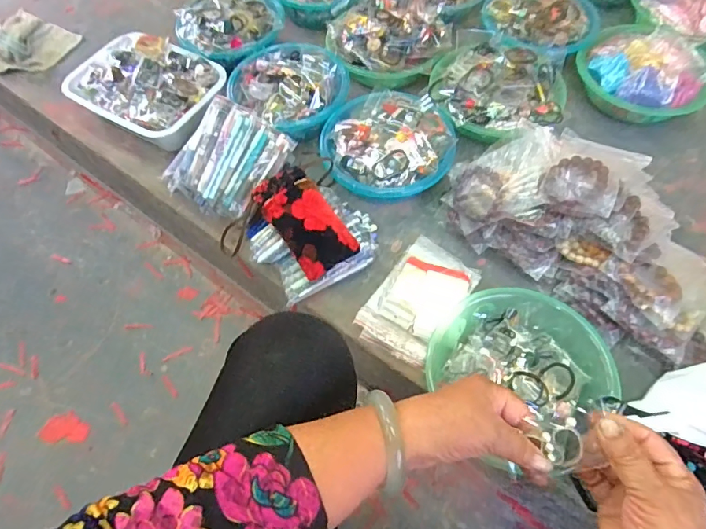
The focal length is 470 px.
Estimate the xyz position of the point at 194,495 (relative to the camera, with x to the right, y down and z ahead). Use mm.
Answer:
(-103, 150, 300)

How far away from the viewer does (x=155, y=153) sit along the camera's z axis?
878 millimetres

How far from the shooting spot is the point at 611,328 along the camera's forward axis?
69.4 cm

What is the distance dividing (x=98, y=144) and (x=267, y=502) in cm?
85.8

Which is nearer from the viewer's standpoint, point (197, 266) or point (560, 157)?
point (560, 157)

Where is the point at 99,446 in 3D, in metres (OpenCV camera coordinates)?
(-0.450, 0.322, 0.818)

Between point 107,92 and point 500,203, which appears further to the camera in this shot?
point 107,92

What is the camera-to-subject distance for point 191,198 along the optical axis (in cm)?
78.9

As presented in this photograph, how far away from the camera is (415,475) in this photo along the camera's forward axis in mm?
792

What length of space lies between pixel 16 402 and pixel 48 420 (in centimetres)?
7.9

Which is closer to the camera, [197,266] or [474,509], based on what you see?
[474,509]

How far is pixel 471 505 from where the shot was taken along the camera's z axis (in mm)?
765

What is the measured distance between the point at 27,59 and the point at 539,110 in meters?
1.073

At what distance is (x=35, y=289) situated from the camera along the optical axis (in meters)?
0.982

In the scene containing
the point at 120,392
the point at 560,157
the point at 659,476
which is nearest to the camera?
the point at 659,476

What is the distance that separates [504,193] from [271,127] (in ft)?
1.311

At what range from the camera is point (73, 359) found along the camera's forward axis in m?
0.913

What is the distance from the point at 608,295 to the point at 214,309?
2.309 ft

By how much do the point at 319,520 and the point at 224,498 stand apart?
0.221 ft

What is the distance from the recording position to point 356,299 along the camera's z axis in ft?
2.403

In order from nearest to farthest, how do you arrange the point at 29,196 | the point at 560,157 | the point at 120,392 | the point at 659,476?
the point at 659,476, the point at 560,157, the point at 120,392, the point at 29,196

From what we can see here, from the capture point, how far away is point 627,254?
64.0 cm

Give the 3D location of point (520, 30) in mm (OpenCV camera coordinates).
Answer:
(325, -455, 914)
